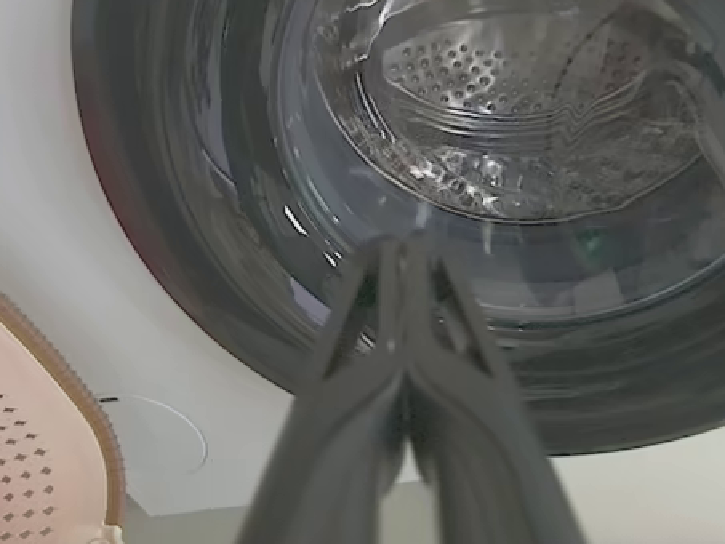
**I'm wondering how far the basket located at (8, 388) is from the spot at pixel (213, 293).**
145 mm

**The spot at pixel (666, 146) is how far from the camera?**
444 mm

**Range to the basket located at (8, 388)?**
504 mm

